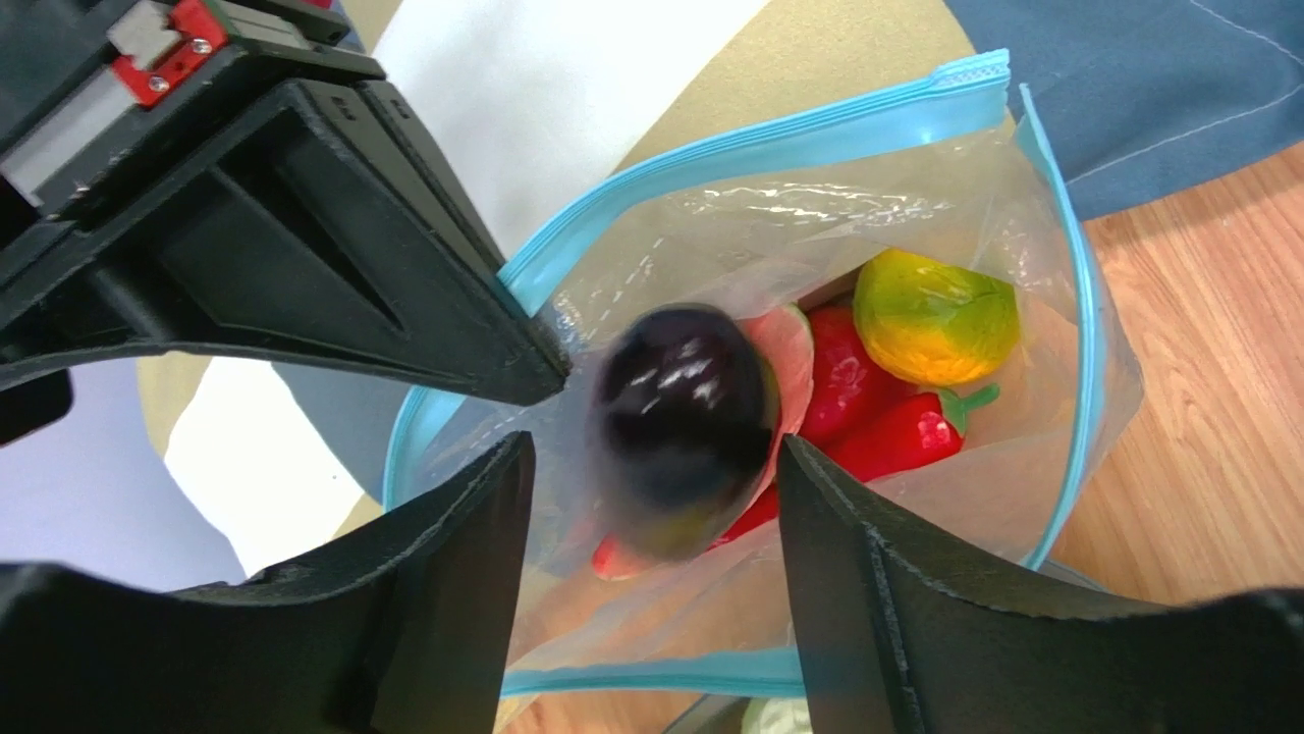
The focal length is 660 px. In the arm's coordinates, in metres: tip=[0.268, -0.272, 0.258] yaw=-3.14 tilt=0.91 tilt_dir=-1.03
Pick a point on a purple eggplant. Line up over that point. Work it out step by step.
Purple eggplant: at (681, 405)
Going straight down, the gripper lands at: (695, 443)
Gap right in the image: about -0.004 m
Gap up in the image: about 0.009 m
Image right, in the arm's axes = (cos(yaw), sin(yaw)) = (cos(-3.14), sin(-3.14)) = (-1.000, -0.002)
Image up, in the arm's axes = (-sin(yaw), cos(yaw)) = (0.002, -1.000)
Move = gap right * image right + gap up * image up = -0.004 * (-1.000, -0.002) + 0.009 * (0.002, -1.000) = (0.004, -0.009) m
Target = tip + move = (0.268, -0.272) + (0.004, -0.009) = (0.272, -0.281) m
Length of the move = sqrt(0.004^2 + (-0.009)^2) = 0.010 m
Lined up already (within 0.02 m)? 0.010 < 0.02, so yes
